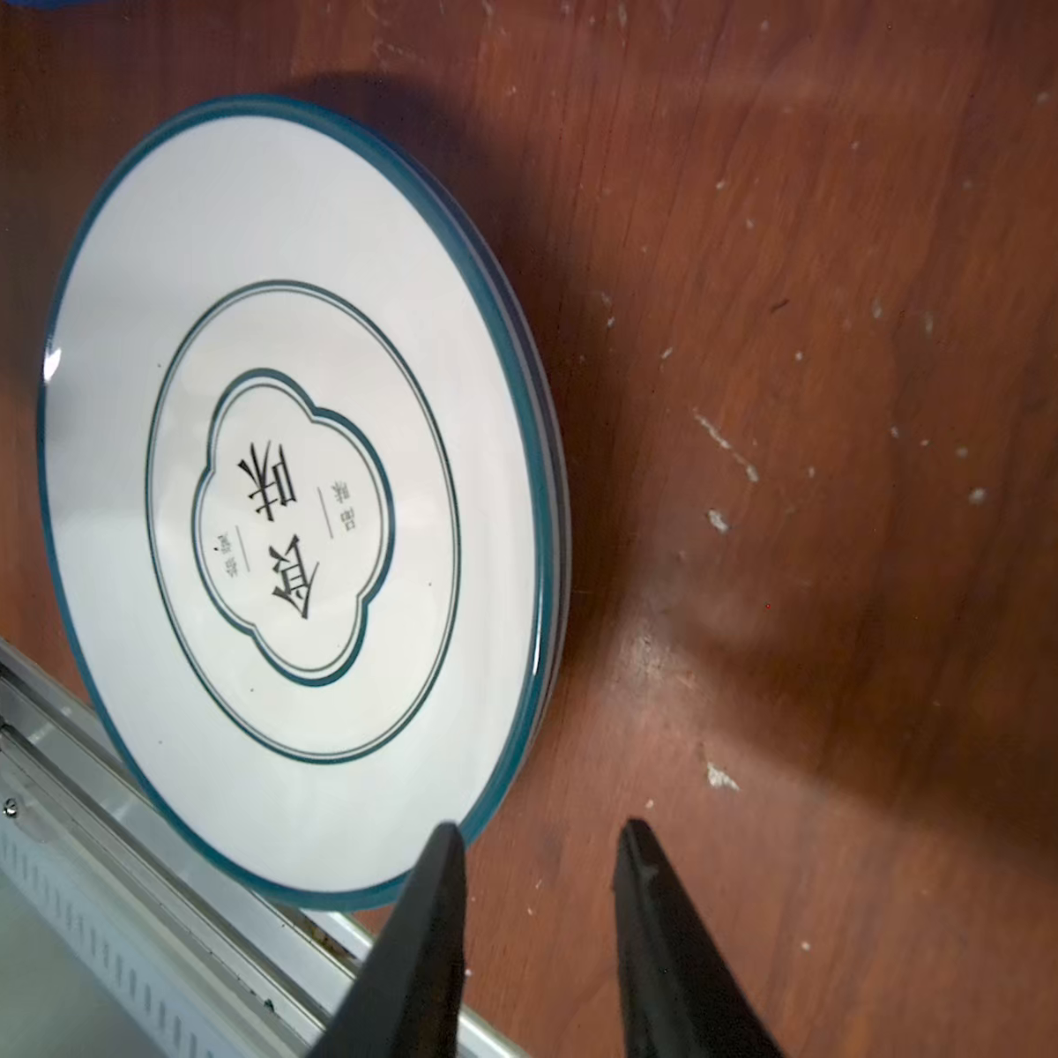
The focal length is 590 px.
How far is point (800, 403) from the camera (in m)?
0.120
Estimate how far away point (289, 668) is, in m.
0.186
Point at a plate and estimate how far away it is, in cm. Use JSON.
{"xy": [305, 479], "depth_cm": 17.1}
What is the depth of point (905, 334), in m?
0.110
